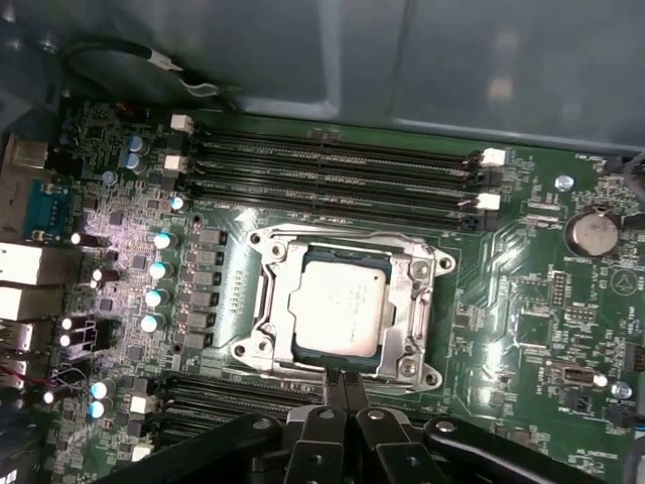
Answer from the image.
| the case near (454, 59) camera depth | 13.7 cm |
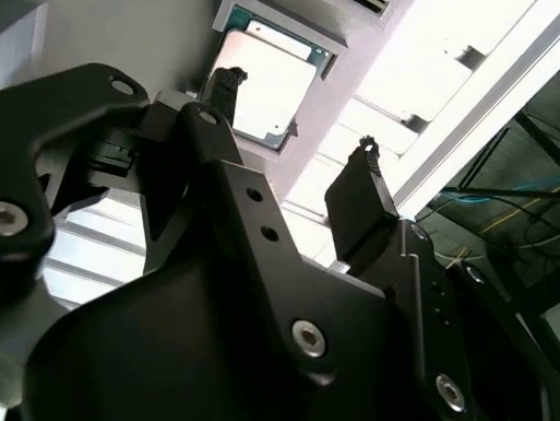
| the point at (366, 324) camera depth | 9.0 cm |
